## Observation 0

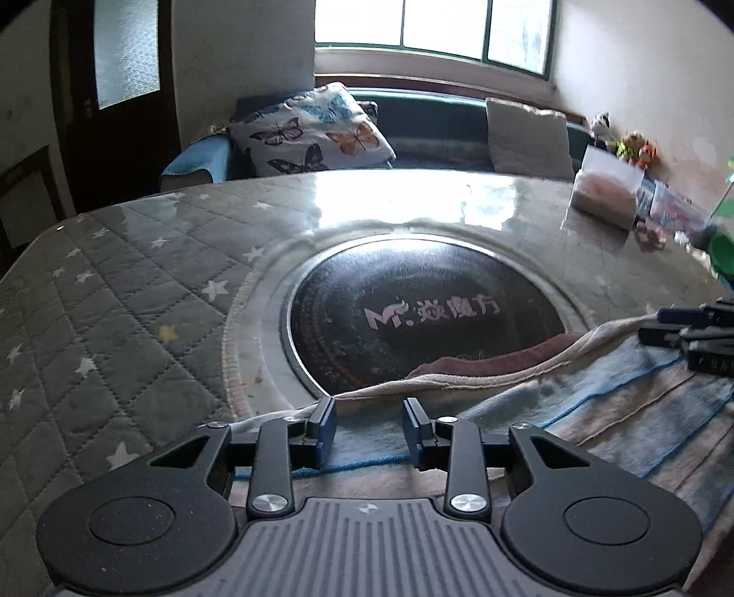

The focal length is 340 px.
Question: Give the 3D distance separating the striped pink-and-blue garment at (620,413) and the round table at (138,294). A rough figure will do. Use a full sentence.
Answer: In the real scene, the striped pink-and-blue garment at (620,413) and the round table at (138,294) are separated by 16 in, point to point.

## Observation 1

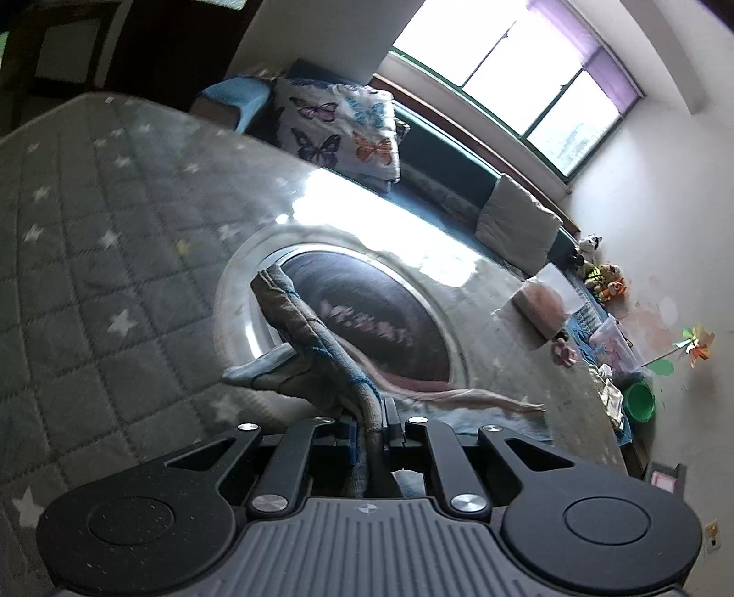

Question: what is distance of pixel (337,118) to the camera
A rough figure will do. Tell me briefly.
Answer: Looking through the camera, pixel (337,118) is about 52 in away.

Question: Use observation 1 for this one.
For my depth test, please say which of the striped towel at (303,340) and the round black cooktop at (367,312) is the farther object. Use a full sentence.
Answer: Of the two, the striped towel at (303,340) and the round black cooktop at (367,312), the farther is the round black cooktop.

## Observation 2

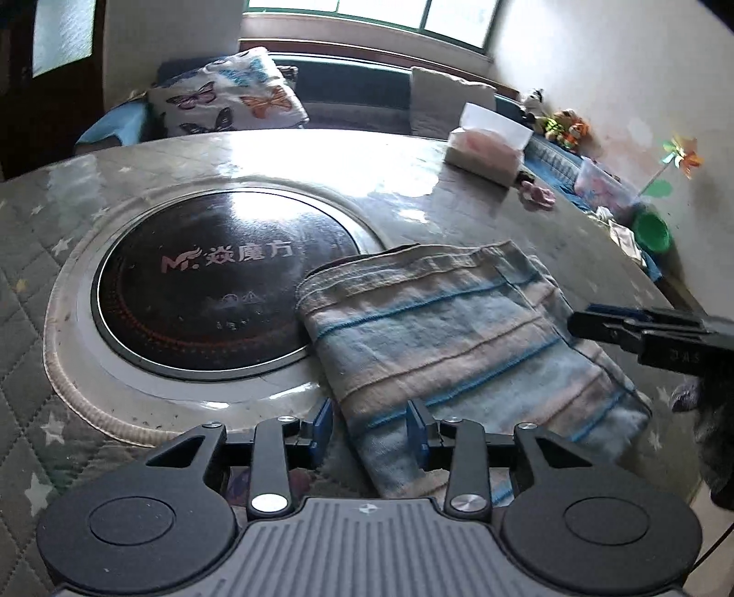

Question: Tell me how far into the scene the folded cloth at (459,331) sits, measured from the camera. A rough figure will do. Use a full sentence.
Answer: The estimated depth of the folded cloth at (459,331) from the camera is 8 in.

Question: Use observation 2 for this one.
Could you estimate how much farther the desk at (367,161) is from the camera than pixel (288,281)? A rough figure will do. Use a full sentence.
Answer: The front-to-back separation from pixel (288,281) back to the desk at (367,161) is 8 in.

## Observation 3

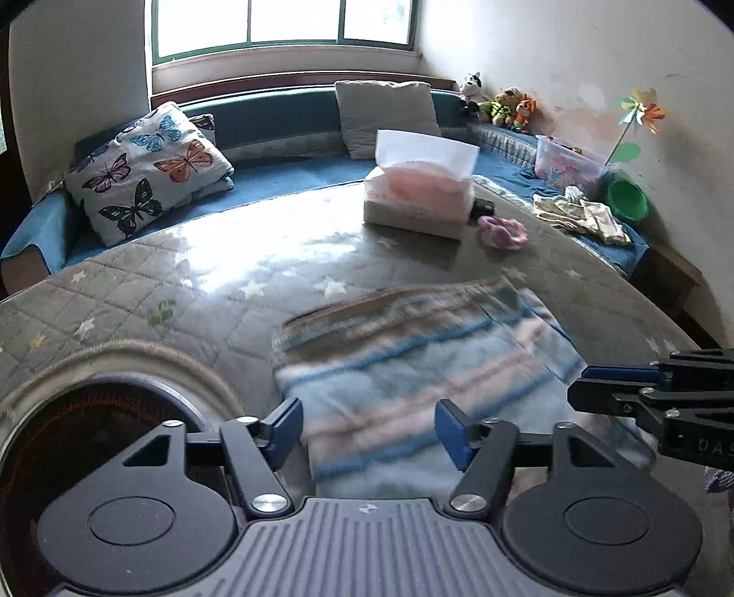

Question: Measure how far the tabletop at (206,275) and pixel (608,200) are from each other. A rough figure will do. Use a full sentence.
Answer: The tabletop at (206,275) and pixel (608,200) sit about 70 in from each other.

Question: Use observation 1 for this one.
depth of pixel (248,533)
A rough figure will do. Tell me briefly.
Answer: Measured from the camera, pixel (248,533) is 2 in away.

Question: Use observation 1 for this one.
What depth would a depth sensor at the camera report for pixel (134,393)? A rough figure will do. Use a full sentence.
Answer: From where the picture was taken, pixel (134,393) is about 7 in away.

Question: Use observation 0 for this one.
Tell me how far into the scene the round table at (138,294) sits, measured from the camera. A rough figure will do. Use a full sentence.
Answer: The z-distance from the camera to the round table at (138,294) is 10 in.

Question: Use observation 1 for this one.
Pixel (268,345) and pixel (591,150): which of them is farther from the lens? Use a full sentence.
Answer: Of pixel (268,345) and pixel (591,150), the one sitting further away is pixel (591,150).

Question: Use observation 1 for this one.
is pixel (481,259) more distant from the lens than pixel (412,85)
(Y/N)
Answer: N

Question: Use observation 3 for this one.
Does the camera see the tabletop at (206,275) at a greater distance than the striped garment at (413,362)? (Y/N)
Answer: Y

